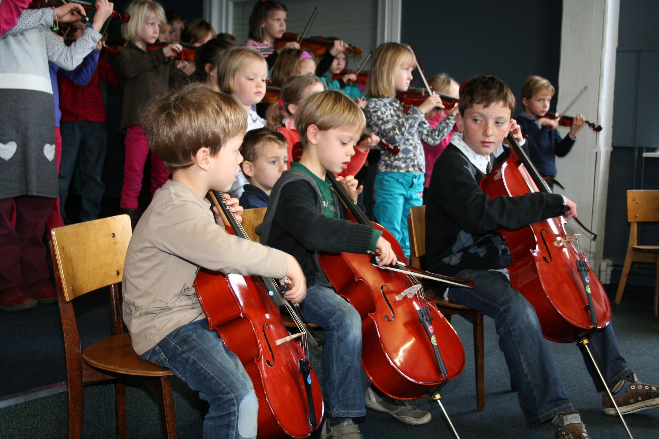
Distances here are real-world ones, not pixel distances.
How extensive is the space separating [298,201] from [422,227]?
715 millimetres

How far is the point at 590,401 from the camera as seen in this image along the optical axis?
2.10 m

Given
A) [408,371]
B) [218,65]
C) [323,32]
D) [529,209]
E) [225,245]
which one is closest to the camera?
[225,245]

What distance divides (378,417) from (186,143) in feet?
3.98

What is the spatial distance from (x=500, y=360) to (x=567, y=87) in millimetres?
2358

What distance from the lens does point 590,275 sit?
177 cm

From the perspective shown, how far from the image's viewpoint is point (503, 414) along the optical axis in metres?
1.99

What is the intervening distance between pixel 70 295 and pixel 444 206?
1218 mm

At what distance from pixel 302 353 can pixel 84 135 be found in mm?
3123

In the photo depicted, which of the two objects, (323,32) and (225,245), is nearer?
(225,245)

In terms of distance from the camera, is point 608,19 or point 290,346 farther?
point 608,19

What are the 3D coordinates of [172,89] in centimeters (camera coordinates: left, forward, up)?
(43, 152, 36)

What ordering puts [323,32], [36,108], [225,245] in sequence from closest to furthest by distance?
[225,245] → [36,108] → [323,32]

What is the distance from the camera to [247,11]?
18.5 ft

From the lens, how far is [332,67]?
14.3ft

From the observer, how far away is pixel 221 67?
8.92ft

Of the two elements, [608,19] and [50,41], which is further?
[608,19]

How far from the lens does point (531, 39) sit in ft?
14.1

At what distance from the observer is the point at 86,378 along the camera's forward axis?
57.3 inches

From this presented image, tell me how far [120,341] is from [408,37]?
4.05 m

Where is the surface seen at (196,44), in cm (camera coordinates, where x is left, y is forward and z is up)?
(92, 379, 121)

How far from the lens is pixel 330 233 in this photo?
59.8 inches

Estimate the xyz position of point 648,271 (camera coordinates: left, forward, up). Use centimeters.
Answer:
(-223, 384, -36)
